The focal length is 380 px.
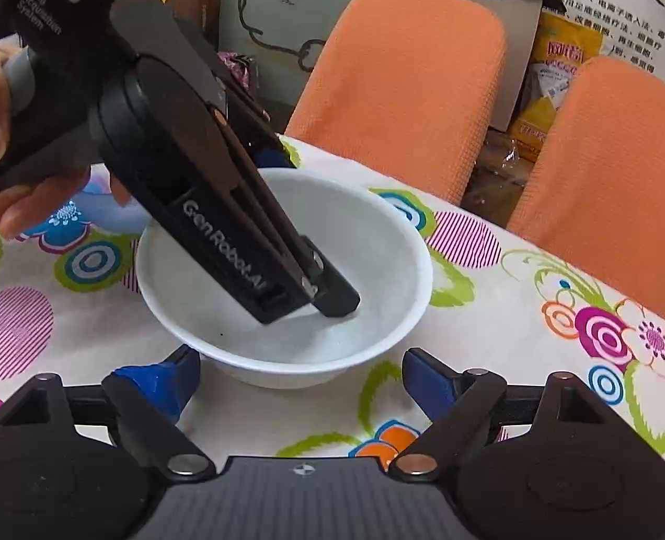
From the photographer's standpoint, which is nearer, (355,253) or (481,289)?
(355,253)

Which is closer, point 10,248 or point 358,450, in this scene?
point 358,450

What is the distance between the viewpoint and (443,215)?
27.6cm

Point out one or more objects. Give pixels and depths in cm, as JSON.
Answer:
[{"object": "floral-cloth counter", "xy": [541, 332], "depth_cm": 20.5}]

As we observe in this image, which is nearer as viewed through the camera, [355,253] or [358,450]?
[358,450]

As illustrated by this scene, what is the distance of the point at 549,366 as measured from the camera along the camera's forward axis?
0.188 meters

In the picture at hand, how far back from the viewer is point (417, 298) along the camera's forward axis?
0.424 feet

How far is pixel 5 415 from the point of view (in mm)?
56

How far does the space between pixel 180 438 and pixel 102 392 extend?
0.031 meters

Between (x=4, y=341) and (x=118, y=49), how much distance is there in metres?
0.168

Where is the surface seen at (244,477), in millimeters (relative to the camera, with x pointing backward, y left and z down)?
(-54, 13, 32)

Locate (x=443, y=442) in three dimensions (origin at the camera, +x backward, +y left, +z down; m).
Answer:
(-0.065, -0.021, 0.032)

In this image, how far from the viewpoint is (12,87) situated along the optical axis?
0.296 feet

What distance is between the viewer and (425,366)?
12.0 cm

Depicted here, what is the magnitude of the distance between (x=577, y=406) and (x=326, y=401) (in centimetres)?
10.9

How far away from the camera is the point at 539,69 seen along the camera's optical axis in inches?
30.65

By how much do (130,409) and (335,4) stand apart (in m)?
1.405

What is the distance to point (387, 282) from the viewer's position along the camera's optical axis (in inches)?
6.63
